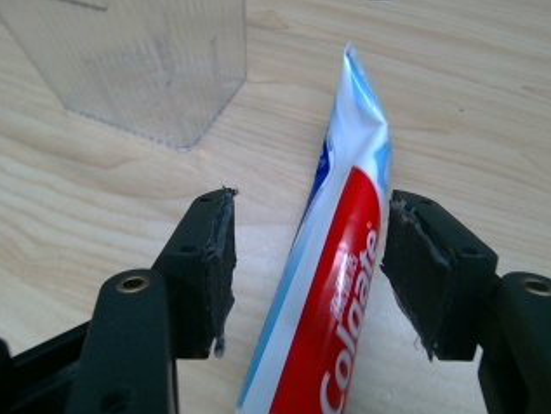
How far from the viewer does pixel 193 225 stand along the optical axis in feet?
0.284

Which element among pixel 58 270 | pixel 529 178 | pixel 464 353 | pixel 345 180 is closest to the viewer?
pixel 464 353

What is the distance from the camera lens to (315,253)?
14.8 cm

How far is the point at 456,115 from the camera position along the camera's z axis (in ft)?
0.778

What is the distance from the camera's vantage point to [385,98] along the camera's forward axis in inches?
9.71

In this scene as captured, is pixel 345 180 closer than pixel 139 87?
Yes

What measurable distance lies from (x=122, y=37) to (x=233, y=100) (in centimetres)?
9.0

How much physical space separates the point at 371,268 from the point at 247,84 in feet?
0.529

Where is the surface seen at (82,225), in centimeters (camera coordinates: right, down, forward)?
(-10.1, 1.0, 19.9)

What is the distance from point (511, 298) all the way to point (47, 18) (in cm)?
21.0

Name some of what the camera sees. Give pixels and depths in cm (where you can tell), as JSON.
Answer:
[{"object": "clear box", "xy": [139, 58]}, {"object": "tube", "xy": [339, 260], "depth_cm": 14.3}]

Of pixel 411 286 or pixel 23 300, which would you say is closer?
pixel 411 286

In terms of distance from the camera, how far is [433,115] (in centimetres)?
23.7

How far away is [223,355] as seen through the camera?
0.163 meters

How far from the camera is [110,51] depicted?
0.177m

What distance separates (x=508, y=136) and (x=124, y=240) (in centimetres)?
23.0

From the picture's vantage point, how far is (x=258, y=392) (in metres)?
0.123

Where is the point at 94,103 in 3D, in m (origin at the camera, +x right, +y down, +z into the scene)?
(-0.107, -0.061, 0.223)
